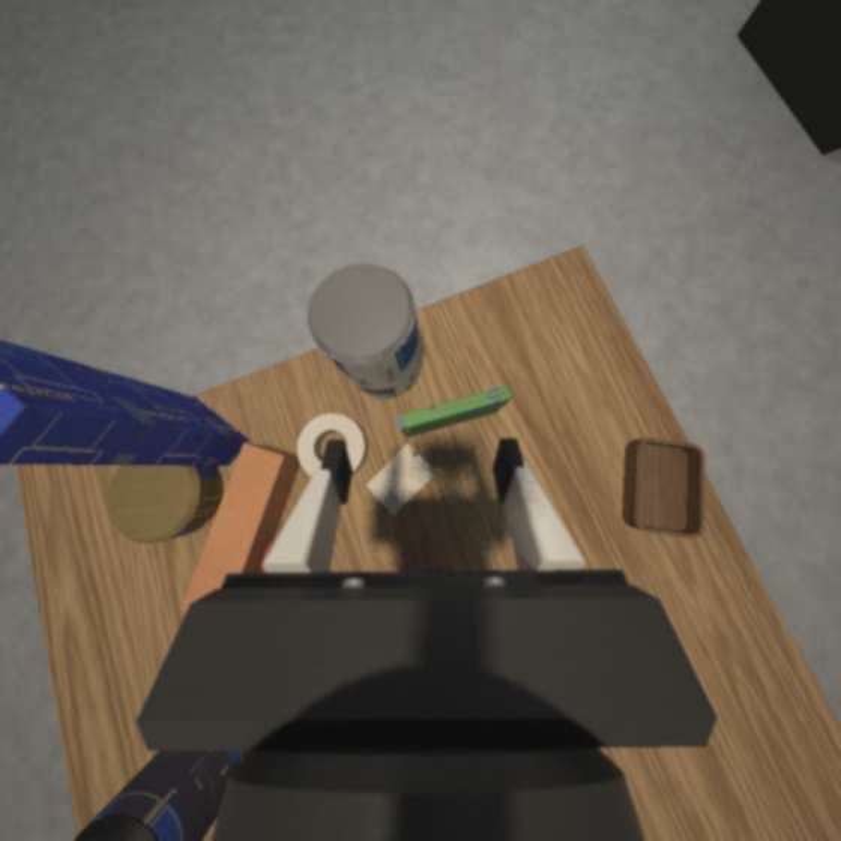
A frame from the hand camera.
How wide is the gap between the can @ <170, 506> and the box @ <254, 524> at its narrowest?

2.4cm.

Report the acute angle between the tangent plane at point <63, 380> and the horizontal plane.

90°.

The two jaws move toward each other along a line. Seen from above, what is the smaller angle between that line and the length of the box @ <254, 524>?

72°.

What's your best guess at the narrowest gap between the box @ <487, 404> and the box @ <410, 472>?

0.6cm.

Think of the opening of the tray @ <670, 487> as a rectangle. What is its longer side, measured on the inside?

7.4cm.

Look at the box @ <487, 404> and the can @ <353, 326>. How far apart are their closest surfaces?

3.1cm.

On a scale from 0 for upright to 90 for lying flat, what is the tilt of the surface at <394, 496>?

90°.

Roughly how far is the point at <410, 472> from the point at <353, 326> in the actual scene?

14.4cm.

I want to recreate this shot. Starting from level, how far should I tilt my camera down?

81°.

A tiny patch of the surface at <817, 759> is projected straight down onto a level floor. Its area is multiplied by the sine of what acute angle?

90°.

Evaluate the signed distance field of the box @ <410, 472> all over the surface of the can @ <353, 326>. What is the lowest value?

4.8cm.

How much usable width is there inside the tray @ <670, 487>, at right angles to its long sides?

5.0cm.

